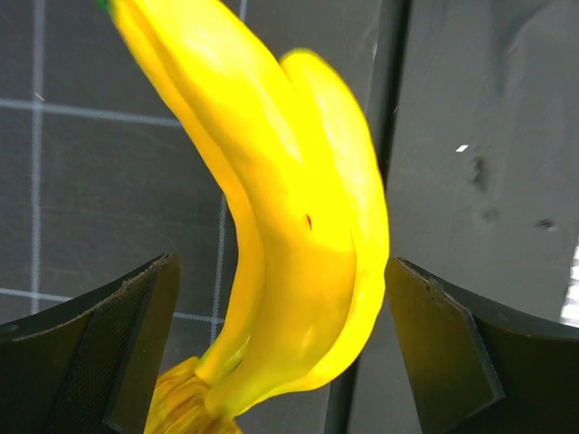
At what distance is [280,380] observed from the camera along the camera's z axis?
137 mm

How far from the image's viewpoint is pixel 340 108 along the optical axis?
13.8 centimetres

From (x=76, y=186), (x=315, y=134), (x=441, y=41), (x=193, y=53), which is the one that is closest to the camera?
(x=193, y=53)

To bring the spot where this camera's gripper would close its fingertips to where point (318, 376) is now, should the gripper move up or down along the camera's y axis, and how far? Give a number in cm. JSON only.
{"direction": "down", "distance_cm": 4.7}

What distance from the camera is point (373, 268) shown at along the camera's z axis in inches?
5.79

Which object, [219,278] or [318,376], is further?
[219,278]

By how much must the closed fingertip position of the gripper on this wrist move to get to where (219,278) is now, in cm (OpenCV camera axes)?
(-3.7, 1.5, 5.2)

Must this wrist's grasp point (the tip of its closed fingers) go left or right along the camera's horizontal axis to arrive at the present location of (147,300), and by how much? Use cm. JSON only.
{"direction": "left", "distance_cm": 4.2}

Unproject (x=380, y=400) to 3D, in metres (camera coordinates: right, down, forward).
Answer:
(0.052, 0.105, 0.205)

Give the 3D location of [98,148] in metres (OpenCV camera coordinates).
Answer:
(-0.106, -0.039, 0.194)

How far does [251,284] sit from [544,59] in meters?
0.179

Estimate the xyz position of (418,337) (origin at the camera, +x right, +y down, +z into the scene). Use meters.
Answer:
(0.040, 0.037, 0.111)

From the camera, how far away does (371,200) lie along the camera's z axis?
144 mm

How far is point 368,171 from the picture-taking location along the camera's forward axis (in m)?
0.143

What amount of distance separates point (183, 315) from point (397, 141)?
0.153 m

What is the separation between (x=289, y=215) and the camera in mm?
121

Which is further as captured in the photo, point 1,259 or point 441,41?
point 1,259

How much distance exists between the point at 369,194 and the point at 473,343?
7.5 centimetres

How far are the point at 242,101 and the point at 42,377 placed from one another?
8.6cm

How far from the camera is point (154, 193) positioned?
0.197 m

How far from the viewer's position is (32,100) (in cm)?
19.2

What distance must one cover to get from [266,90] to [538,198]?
0.516 feet

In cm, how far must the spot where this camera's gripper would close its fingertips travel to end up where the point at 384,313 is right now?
8.2

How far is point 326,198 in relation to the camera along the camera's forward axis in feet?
0.413

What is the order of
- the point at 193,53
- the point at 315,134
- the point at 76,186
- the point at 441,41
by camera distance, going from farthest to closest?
the point at 76,186 > the point at 441,41 > the point at 315,134 > the point at 193,53

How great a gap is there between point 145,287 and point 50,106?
0.477 ft

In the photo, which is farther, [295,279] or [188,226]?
[188,226]
